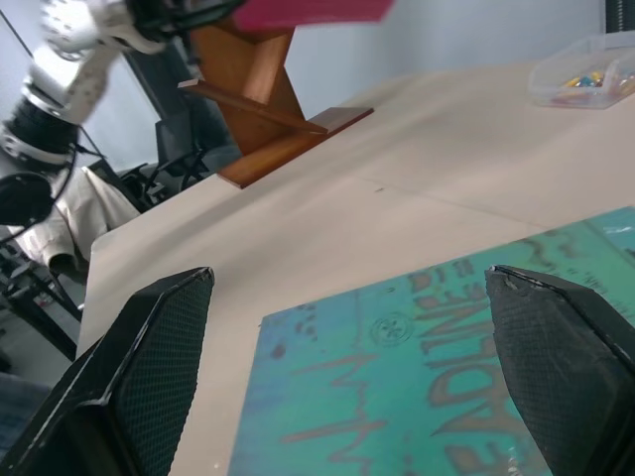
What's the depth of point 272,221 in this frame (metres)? I'd say 0.502 metres.
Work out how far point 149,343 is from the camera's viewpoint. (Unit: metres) It's about 0.066 metres away.
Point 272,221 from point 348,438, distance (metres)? It's about 0.343 metres.
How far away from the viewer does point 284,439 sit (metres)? It's about 0.202 metres away.
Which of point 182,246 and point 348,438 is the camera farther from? That's point 182,246.
